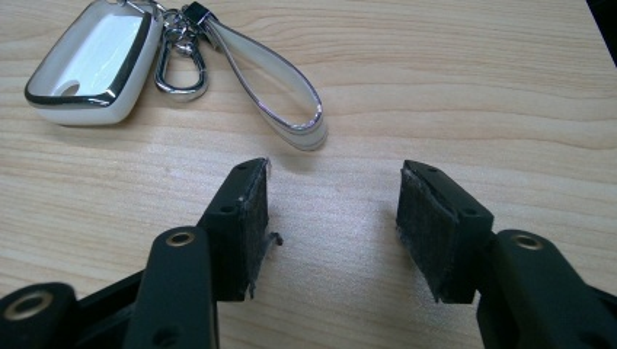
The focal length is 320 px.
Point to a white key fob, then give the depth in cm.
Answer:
(93, 61), 13.0 cm

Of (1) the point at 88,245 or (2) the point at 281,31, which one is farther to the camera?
(2) the point at 281,31

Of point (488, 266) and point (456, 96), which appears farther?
point (456, 96)

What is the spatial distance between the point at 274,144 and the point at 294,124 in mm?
13

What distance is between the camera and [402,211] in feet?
0.325

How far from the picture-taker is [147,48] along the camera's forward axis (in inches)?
5.22

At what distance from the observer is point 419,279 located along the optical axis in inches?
3.97

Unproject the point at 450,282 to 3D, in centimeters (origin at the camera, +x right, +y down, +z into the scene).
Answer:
(3.2, 2.4, 7.0)

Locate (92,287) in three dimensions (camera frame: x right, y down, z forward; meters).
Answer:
(-0.067, 0.035, 0.098)

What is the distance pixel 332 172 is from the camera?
120 millimetres

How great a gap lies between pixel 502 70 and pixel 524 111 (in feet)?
0.082

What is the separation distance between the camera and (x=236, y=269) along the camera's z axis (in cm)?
7.1

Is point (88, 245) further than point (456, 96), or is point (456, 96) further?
point (456, 96)

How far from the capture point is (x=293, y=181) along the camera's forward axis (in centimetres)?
11.8

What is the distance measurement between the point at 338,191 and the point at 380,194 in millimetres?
15

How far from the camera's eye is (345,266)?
10.3 centimetres

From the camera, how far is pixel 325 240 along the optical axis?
107 mm

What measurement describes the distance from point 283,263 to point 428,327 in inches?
1.89
